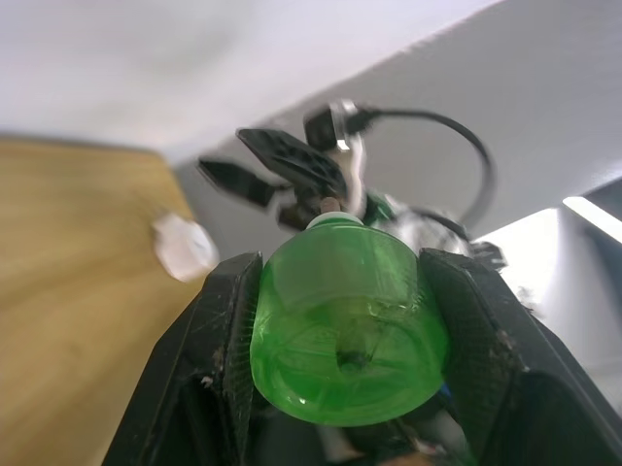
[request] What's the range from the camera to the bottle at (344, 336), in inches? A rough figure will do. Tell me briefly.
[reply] From the viewpoint of this photo, the bottle at (344, 336) is 3 inches away.
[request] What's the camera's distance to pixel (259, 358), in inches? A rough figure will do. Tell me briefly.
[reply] Pixel (259, 358) has a depth from the camera of 3 inches.
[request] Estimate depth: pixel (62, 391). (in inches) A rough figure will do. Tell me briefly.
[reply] Relative to the camera, pixel (62, 391) sits at a depth of 10 inches.
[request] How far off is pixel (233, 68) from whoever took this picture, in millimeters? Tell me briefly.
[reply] The distance from the camera to pixel (233, 68) is 393 millimeters.
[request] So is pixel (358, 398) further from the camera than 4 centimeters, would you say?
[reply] yes
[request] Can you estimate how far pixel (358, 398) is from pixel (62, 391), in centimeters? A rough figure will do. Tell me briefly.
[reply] The real-world distance between pixel (62, 391) and pixel (358, 398) is approximately 24 centimeters.
